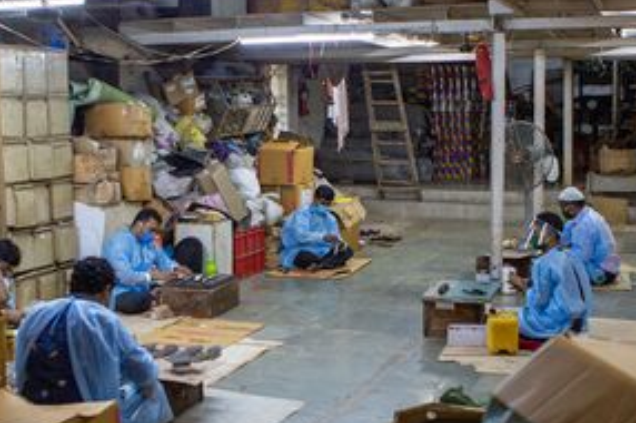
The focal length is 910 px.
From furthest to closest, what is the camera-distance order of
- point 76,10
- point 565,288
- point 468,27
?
point 76,10, point 468,27, point 565,288

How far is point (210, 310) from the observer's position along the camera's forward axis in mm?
9241

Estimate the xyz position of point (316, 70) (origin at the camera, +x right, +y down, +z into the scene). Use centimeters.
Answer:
(-3, -265, 1725)

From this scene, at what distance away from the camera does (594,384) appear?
2108 mm

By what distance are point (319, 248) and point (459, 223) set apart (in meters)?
5.29

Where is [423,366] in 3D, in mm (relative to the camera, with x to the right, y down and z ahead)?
(866, 1271, 7504)

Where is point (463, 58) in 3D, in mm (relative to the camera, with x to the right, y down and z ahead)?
(2550, -2667, 16163)

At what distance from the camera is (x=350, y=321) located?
9095mm

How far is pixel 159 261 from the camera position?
10005 millimetres

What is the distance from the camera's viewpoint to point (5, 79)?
30.0 ft

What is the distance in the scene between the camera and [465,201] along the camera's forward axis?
673 inches

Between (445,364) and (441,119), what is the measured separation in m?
11.6

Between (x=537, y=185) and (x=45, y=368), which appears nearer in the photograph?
(x=45, y=368)

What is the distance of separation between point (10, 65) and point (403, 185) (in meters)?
10.1

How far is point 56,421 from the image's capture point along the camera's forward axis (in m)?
4.70

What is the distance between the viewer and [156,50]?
41.9 feet

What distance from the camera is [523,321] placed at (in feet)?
25.4

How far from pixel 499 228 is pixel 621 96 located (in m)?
10.8

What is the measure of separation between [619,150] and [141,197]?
10075mm

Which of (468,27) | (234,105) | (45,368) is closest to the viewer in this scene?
(45,368)

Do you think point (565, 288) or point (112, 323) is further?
point (565, 288)

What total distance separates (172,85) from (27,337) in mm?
7849

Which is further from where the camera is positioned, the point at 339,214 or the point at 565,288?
the point at 339,214
